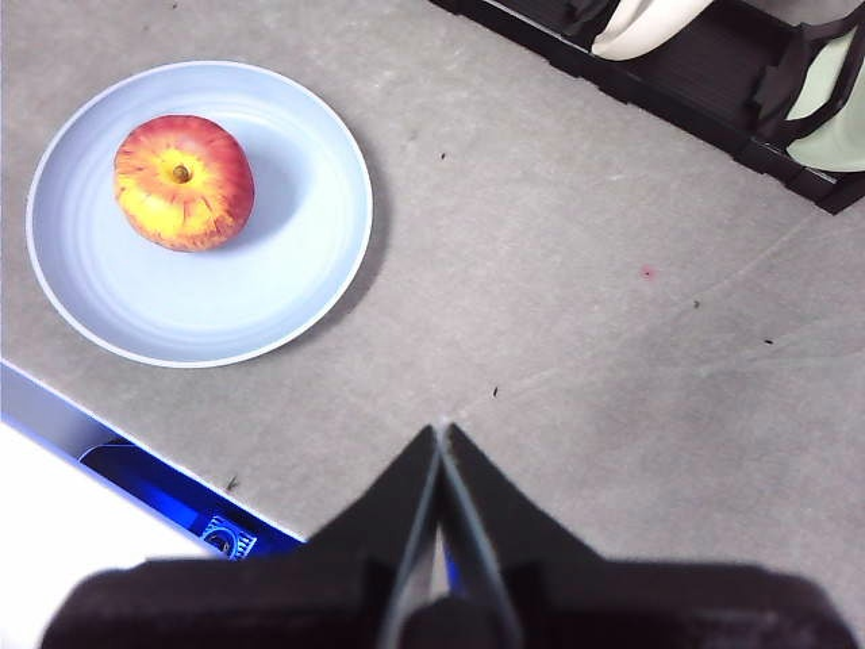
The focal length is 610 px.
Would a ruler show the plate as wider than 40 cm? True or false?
false
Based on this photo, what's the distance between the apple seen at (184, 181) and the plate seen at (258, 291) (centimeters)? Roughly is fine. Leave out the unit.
8
